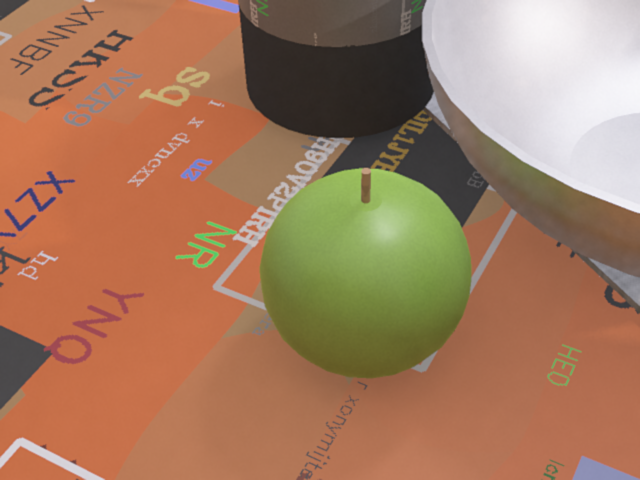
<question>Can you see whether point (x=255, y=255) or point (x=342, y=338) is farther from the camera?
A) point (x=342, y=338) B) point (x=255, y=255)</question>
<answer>B) point (x=255, y=255)</answer>
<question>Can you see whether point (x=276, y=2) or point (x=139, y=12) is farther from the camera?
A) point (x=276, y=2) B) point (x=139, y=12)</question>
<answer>B) point (x=139, y=12)</answer>
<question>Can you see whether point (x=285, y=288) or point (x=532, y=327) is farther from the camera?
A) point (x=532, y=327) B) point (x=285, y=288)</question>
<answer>A) point (x=532, y=327)</answer>
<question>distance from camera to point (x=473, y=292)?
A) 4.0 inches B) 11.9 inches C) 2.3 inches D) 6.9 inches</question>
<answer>B) 11.9 inches</answer>
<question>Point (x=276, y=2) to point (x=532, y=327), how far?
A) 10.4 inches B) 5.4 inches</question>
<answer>B) 5.4 inches</answer>
